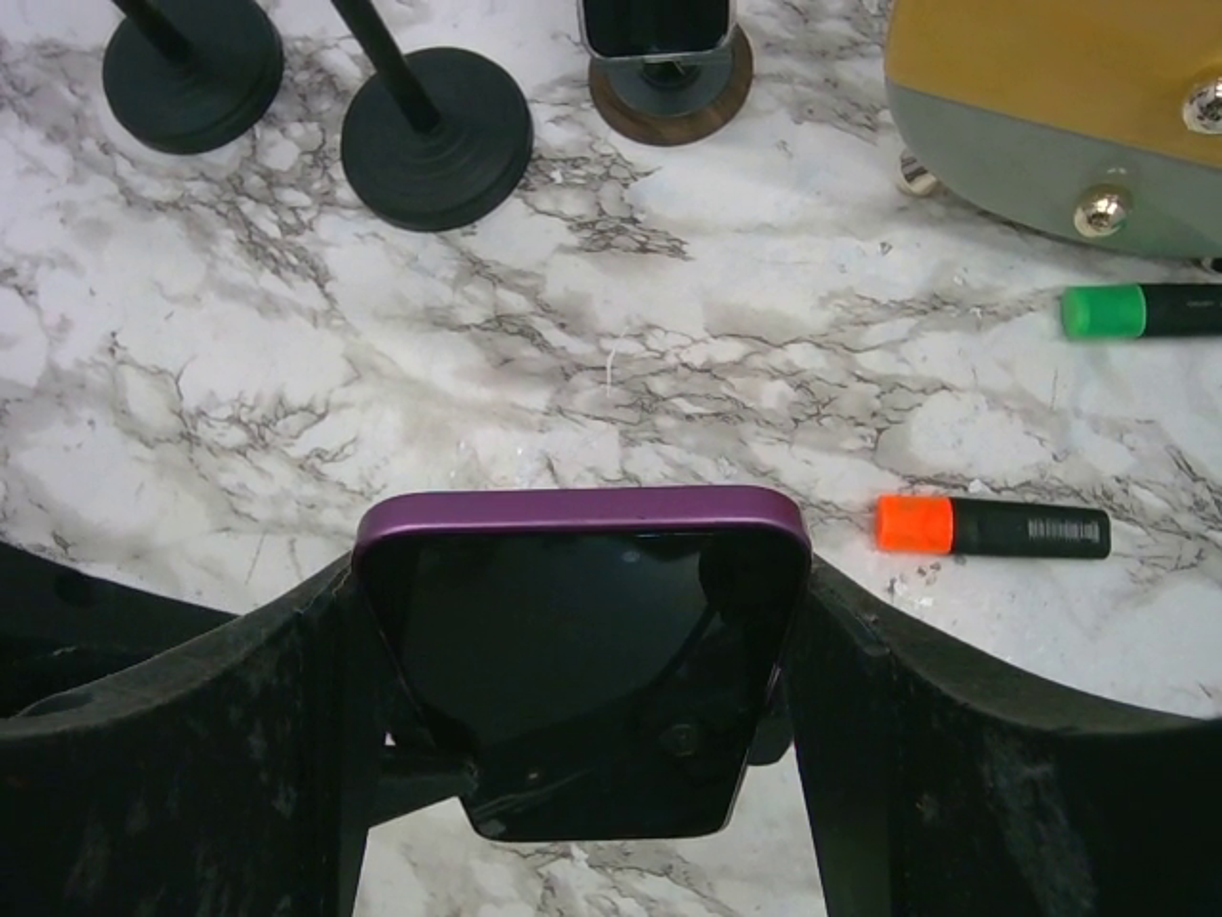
[request] Suppose a robot drags the black phone stand at pixel (193, 67) a little to the left. Relative to the image, is that away from the centre or toward the centre?
A) away from the centre
B) toward the centre
[reply] A
[request] In top-left-origin pixel coordinates, would checking whether the y of the green marker at pixel (1152, 310) is below the y of the orange marker at pixel (913, 524) numerically return true?
A) yes
B) no
[reply] A
[request] Is the green marker at pixel (1152, 310) the wrong answer to 'which is more to the left in this image, the green marker at pixel (1152, 310) or the orange marker at pixel (913, 524)?'
A) yes
B) no
[reply] A
[request] Which side of the black phone stand at pixel (193, 67) would you tap to send it away from the middle of the picture, right or left?
A) left
B) right
[reply] B
[request] If you pan a magnifier downward starting at the photo's top edge, which of the green marker at pixel (1152, 310) or the orange marker at pixel (913, 524) does it pass over first?
A) the orange marker
B) the green marker
[reply] B
[request] If the orange marker at pixel (913, 524) is pushed straight away from the green marker at pixel (1152, 310), which way does the orange marker at pixel (913, 524) slide in the image, right or left?
A) right
B) left
[reply] B
